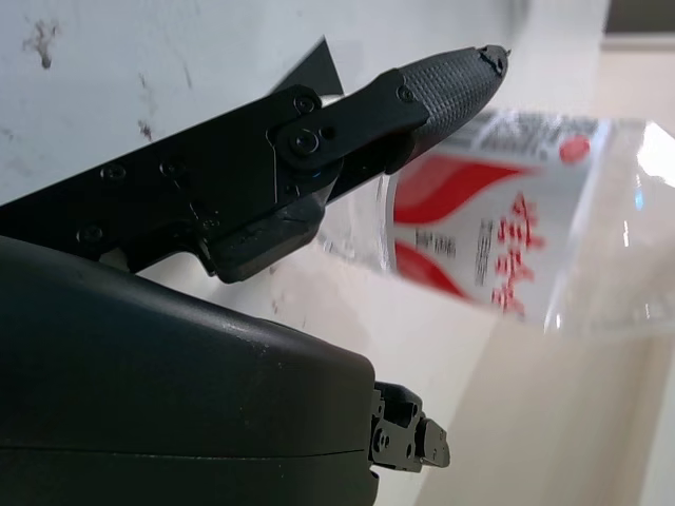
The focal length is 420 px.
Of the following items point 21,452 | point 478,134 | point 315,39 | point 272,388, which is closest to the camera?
point 21,452

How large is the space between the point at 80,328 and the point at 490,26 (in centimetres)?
37.4

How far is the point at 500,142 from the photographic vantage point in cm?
13.0

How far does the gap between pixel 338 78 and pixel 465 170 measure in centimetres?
11.3

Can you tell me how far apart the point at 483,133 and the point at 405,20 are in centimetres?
15.0

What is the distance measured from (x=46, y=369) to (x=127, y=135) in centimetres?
11.5

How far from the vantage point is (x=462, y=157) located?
0.432 ft

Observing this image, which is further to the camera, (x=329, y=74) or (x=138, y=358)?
(x=329, y=74)

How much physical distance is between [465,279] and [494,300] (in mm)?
11

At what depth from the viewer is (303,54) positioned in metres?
0.192

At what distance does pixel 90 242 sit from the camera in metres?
0.065

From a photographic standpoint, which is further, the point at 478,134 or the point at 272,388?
the point at 478,134

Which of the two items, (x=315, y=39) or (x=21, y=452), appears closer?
(x=21, y=452)

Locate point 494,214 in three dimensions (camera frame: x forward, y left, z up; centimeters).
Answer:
(12.5, -4.5, 1.2)

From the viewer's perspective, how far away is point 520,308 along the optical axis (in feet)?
0.415

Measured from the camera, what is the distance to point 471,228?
0.128 m

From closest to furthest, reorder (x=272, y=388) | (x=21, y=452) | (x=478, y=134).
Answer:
(x=21, y=452) → (x=272, y=388) → (x=478, y=134)

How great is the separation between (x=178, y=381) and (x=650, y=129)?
0.151 meters

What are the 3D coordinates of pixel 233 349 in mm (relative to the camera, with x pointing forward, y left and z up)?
(61, 17, -14)

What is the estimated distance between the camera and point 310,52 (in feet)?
0.642

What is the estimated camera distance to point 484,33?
1.073 feet

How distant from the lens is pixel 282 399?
68 millimetres

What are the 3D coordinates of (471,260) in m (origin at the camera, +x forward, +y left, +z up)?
(0.130, -0.040, -0.002)
